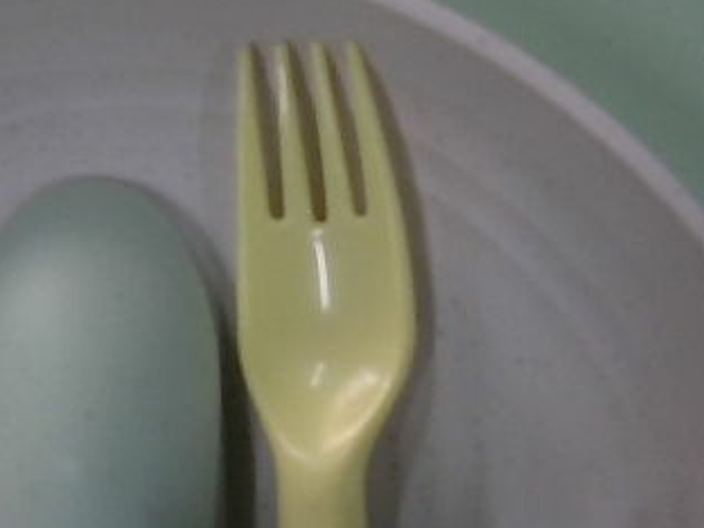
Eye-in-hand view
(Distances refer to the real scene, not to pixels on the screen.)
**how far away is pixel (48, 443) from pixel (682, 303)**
Roughly 84 mm.

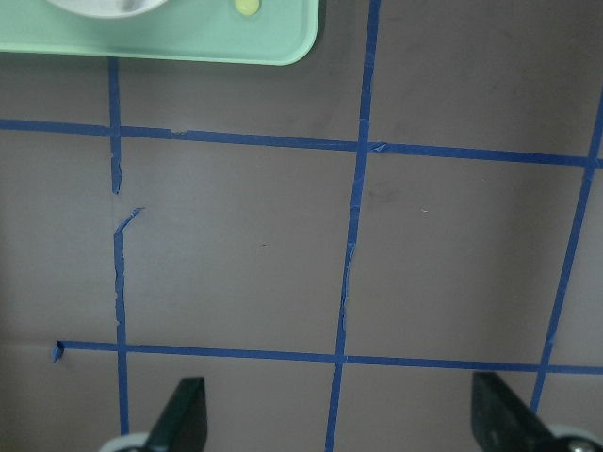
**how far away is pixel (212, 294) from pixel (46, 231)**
Roughly 182 mm.

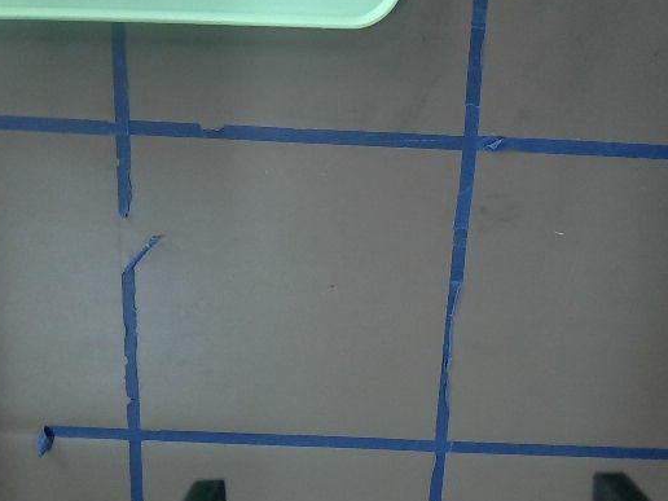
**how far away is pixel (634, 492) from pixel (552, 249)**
Roughly 328 mm.

